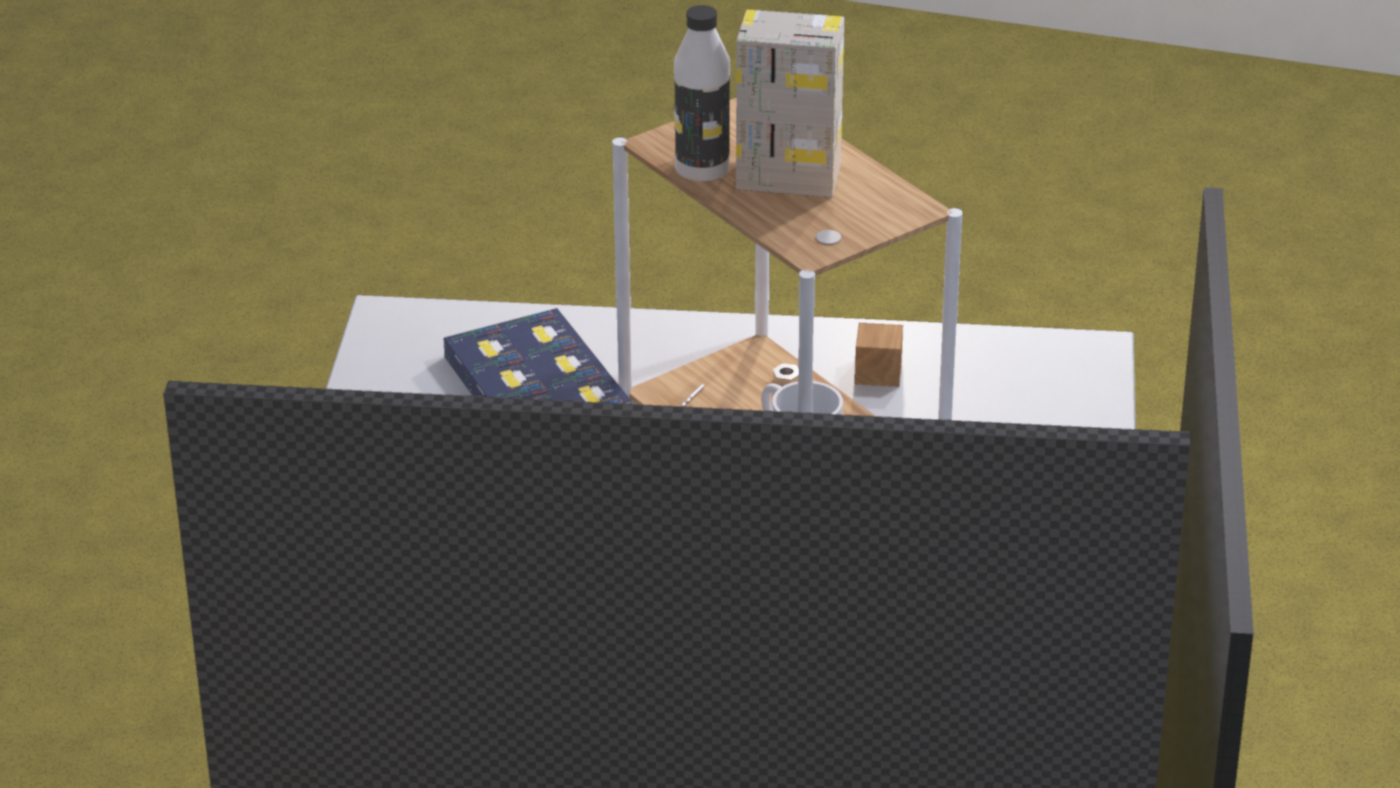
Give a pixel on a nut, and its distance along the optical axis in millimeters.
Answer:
(785, 374), 3514 millimeters

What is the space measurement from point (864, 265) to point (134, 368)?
115.8 cm

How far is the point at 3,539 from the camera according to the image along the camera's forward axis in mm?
4661

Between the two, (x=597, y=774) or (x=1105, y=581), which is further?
(x=597, y=774)

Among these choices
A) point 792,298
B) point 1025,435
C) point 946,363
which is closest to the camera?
point 1025,435

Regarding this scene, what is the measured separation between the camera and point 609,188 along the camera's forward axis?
543.2 centimetres

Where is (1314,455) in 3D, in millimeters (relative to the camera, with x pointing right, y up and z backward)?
(899, -90, -4811)

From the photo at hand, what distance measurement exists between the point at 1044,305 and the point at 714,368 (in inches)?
66.77

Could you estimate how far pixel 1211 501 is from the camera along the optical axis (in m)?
3.174

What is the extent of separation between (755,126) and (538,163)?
91.54 inches

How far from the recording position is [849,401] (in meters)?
3.479

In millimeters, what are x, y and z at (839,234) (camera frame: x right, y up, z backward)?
(135, 154, -3173)

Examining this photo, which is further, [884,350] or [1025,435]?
[884,350]

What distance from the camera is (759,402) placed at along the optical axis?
3.478 meters

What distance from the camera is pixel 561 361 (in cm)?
350.8

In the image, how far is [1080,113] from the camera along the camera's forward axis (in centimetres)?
562.6

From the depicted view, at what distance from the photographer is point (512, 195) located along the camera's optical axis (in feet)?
17.768

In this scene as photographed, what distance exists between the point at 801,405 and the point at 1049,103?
2.557m

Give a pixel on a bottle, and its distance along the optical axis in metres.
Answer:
(702, 99), 3.206 metres
